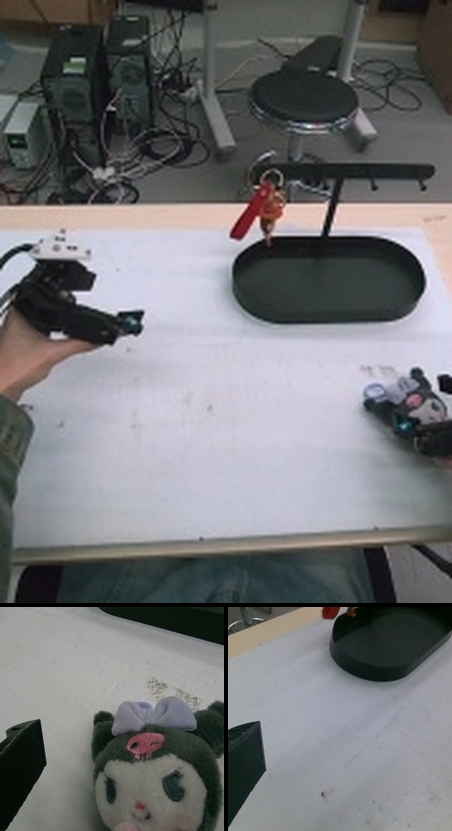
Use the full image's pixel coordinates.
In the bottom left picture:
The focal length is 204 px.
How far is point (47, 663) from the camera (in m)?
0.217
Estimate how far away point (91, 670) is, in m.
0.204
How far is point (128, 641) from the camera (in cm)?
22.5
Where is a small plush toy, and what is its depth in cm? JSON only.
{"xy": [158, 765], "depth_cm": 8.5}
